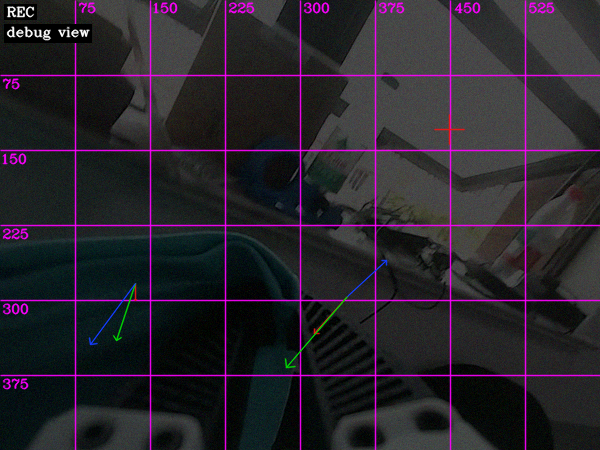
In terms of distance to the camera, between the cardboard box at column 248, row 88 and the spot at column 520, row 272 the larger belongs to the spot at column 520, row 272.
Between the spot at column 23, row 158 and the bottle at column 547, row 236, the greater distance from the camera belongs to the bottle at column 547, row 236.
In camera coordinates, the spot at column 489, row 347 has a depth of 100.3 centimeters.
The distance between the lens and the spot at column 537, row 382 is 114.1 centimeters.
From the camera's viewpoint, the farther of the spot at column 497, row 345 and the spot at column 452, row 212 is the spot at column 452, row 212.
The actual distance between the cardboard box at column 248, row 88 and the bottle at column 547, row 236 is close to 93.5 centimeters.
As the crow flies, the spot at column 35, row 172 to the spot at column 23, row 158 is 2.1 centimeters.
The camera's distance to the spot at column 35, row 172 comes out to 53.2 centimeters.
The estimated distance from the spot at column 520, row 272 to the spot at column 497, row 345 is 28.1 centimeters.
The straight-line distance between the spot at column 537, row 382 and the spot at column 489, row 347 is 27.4 centimeters.
